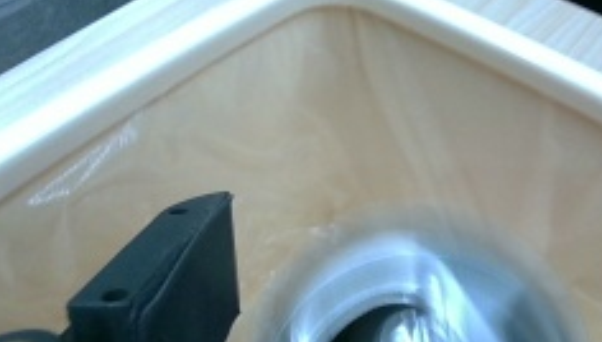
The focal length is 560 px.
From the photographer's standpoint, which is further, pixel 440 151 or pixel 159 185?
pixel 440 151

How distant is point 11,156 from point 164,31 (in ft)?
0.943

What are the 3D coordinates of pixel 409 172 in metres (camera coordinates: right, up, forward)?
(0.042, -0.001, 0.208)

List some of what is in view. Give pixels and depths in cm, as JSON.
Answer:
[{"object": "cream bin", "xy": [557, 62], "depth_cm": 14.4}]

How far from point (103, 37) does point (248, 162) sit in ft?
0.808

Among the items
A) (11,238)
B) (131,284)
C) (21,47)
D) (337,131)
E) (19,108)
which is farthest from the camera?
(21,47)

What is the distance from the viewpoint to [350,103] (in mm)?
201

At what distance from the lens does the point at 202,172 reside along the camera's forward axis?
7.15 inches

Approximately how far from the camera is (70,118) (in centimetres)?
13.5

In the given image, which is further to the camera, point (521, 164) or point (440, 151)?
point (440, 151)

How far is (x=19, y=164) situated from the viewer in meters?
0.130

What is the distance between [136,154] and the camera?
15.6cm

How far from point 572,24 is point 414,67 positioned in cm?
27.3

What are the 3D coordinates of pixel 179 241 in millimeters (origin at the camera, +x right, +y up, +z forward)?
(-17, -10, 83)

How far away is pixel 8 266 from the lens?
0.141 m

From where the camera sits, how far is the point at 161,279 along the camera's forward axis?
7.5 centimetres

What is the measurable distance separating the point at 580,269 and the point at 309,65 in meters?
0.116

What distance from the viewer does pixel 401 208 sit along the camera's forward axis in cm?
22.4
